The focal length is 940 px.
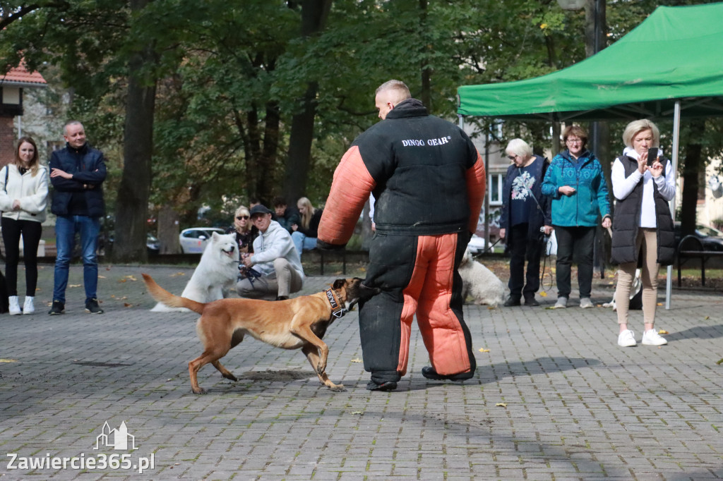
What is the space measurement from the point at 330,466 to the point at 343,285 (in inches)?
85.5

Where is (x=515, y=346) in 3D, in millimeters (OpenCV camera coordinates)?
(1409, 971, 8578)

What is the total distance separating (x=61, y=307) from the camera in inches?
440

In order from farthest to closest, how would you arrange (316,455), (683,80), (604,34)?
1. (604,34)
2. (683,80)
3. (316,455)

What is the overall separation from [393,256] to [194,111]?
23.1m

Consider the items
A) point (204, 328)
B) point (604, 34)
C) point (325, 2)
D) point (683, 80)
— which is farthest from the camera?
point (325, 2)

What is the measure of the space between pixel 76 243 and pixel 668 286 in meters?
21.3

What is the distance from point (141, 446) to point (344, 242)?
216 cm

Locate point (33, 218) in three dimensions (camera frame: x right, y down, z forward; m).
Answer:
(-3.85, -0.26, 11.02)

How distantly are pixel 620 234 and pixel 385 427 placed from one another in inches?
157

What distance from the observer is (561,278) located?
1174cm

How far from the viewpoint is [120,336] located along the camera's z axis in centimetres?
924

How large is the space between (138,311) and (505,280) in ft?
22.6

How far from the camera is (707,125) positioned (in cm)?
2800

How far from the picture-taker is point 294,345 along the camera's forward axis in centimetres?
644

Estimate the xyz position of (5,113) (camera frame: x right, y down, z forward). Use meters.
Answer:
(-13.35, -4.75, 35.19)

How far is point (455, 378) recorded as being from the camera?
21.2 feet

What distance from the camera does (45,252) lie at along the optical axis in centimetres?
4003

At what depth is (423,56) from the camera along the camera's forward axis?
19719 millimetres

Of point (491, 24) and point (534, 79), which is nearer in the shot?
point (534, 79)

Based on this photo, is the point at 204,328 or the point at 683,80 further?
the point at 683,80

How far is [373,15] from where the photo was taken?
20812 mm

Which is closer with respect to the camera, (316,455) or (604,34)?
(316,455)
